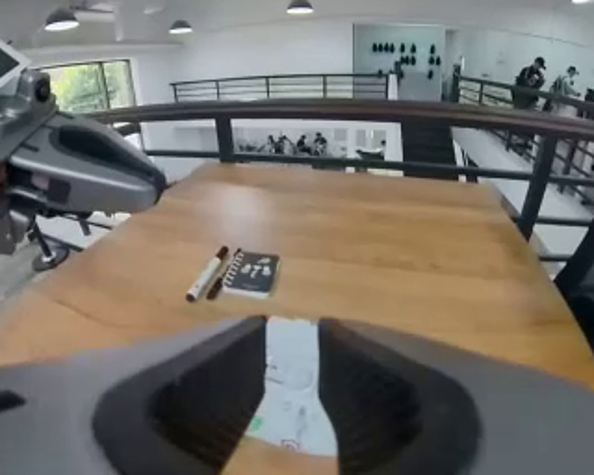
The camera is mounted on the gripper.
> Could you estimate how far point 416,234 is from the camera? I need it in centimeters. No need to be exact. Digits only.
61
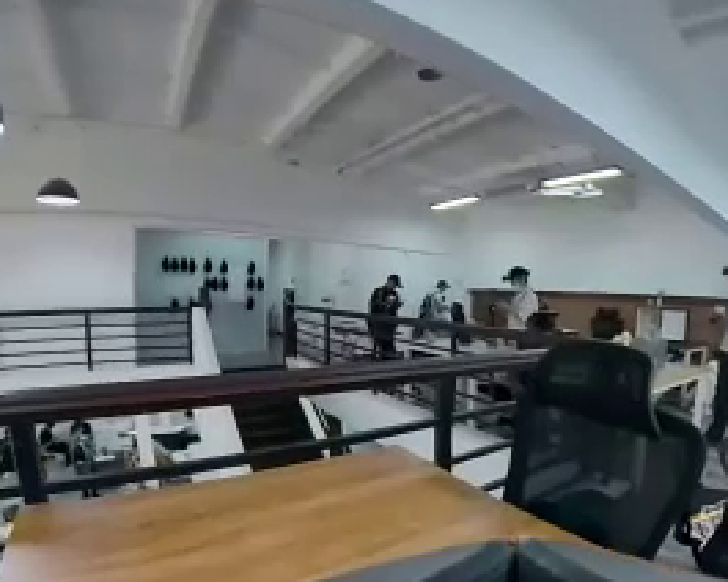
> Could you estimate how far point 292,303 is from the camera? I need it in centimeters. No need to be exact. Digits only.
714
